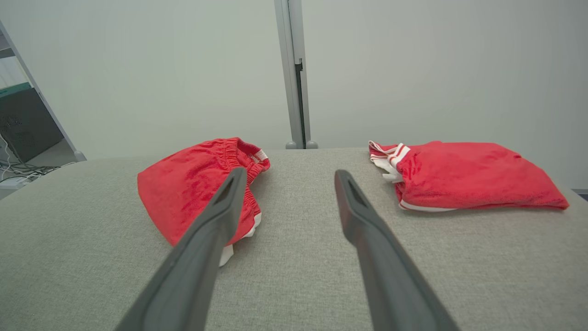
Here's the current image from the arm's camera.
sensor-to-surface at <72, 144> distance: 94.9 cm
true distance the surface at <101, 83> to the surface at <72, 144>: 39.4 cm
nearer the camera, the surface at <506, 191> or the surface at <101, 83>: the surface at <506, 191>
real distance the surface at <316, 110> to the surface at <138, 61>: 59.2 cm
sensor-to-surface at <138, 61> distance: 70.6 cm
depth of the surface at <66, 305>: 21.8 cm
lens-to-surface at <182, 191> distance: 24.4 cm
